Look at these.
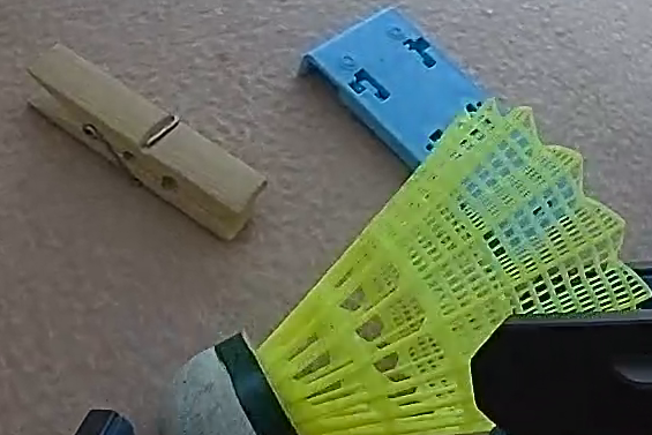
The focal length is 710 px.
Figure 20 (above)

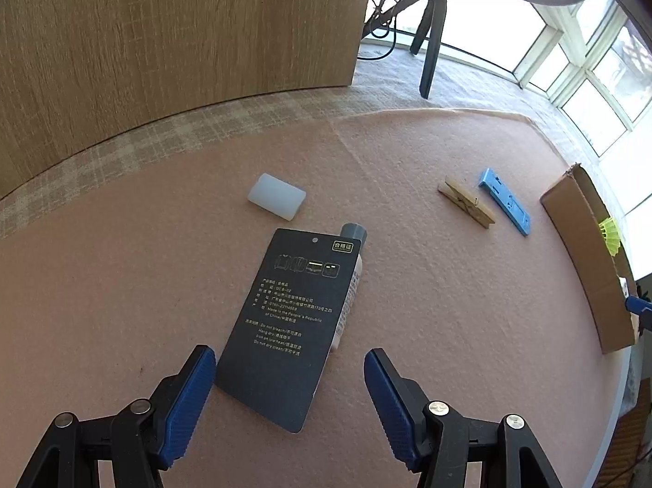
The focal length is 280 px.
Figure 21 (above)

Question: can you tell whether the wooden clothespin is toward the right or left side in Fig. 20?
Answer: left

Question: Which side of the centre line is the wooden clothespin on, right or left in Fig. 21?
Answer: right

